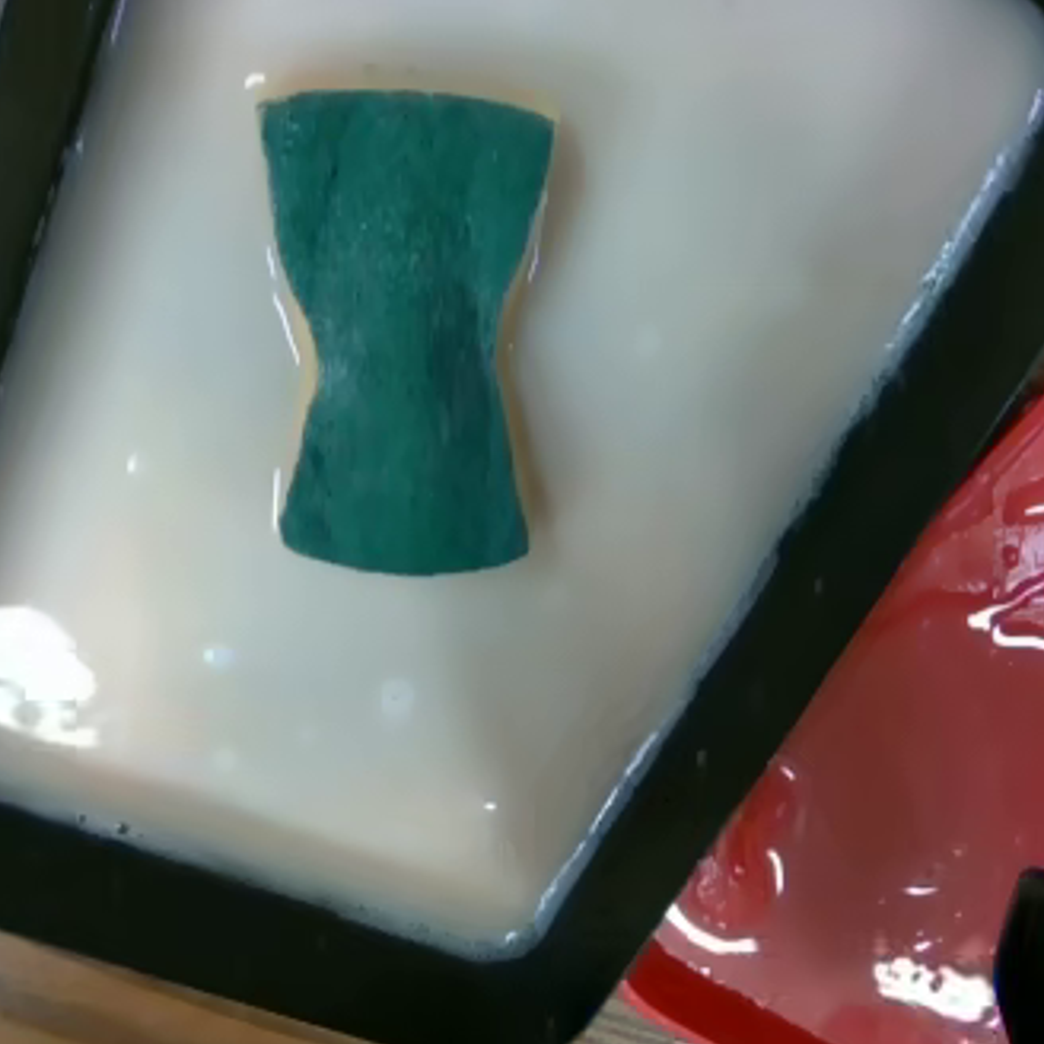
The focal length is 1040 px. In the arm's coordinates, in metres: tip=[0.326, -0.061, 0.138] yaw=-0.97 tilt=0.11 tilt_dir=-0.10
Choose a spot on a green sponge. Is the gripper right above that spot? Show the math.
Green sponge: at (405, 323)
Where the gripper would land: (441, 494)
Error right in the picture ≈ -0.006 m
Error up in the picture ≈ 0.036 m
Picture right, in the arm's axes = (cos(yaw), sin(yaw)) = (cos(-0.97), sin(-0.97)) = (0.565, -0.825)
Picture up, in the arm's axes = (-sin(yaw), cos(yaw)) = (0.825, 0.565)
Move = error right × picture right + error up × picture up = -0.006 × (0.565, -0.825) + 0.036 × (0.825, 0.565) = (0.026, 0.025) m
Goal = tip + move = (0.326, -0.061) + (0.026, 0.025) = (0.352, -0.036) m
Length of the move = √(0.026² + 0.025²) = 0.036 m
Lined up (within 0.02 m)? 0.036 ≥ 0.02, so no
